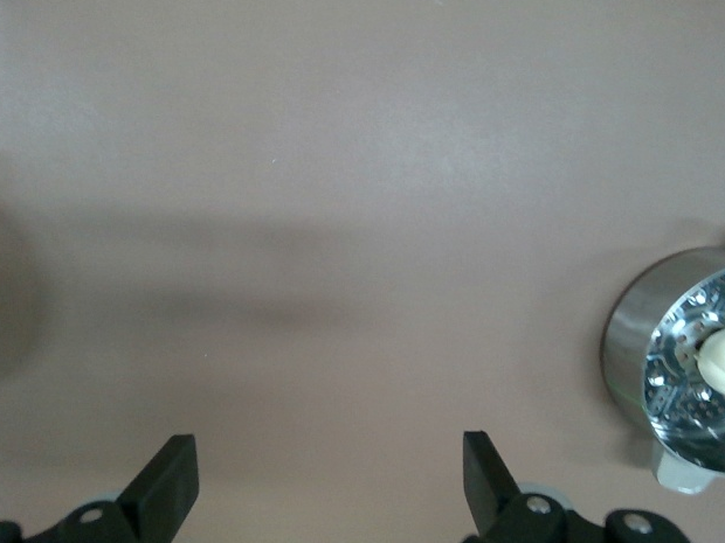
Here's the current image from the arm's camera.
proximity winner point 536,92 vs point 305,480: point 536,92
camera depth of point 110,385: 53.9 cm
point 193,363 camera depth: 53.4 cm
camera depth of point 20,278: 51.5 cm
